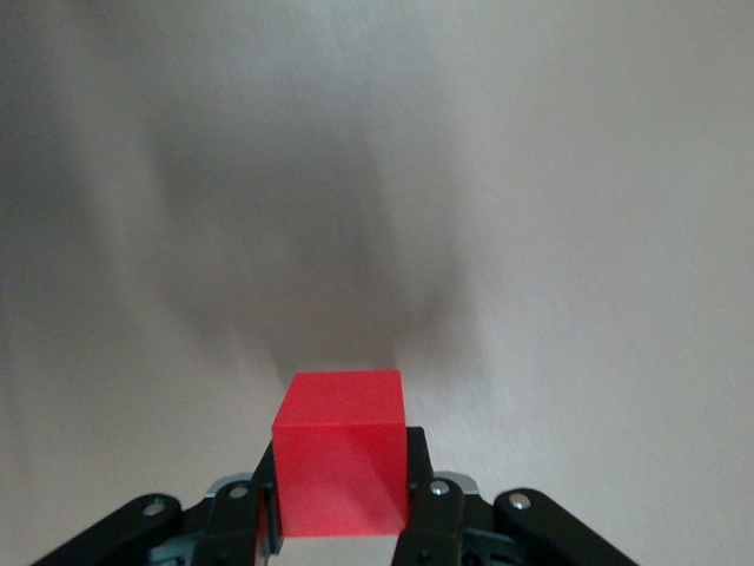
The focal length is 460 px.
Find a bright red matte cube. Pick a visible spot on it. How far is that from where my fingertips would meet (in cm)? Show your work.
Where the fingertips would meet: at (349, 451), depth ~ 16.4 cm
Bright red matte cube: at (338, 429), depth ~ 11.7 cm
Forward = object depth - fingertip depth = 11.7 - 16.4 = -4.7 cm
Right of the fingertips ~ 0.0 cm
Down from the fingertips ~ -2.2 cm
Distance = sqrt(forward**2 + right**2 + down**2) = sqrt((-4.7)**2 + 0.0**2 + (-2.2)**2) = 5.2 cm
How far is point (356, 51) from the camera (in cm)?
19.1
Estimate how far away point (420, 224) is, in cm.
19.4
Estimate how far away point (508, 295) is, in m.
0.19
